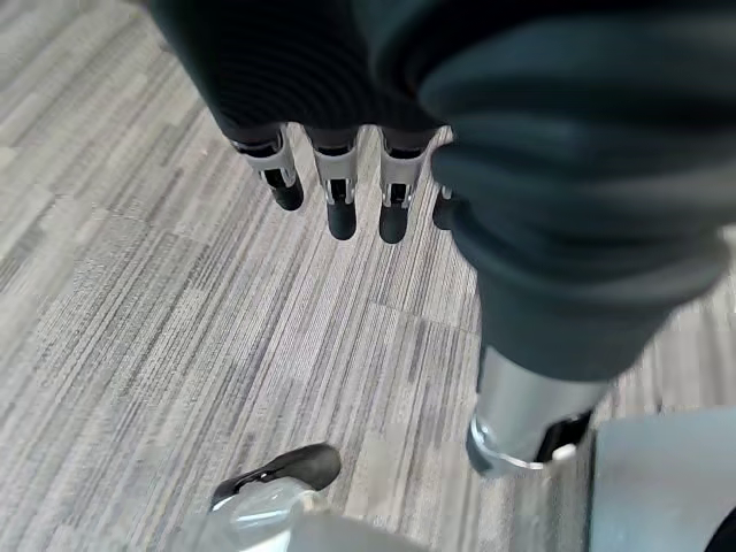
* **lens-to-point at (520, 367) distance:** 7.1 cm
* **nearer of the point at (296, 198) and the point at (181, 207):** the point at (296, 198)
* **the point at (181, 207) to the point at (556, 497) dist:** 82.4 cm
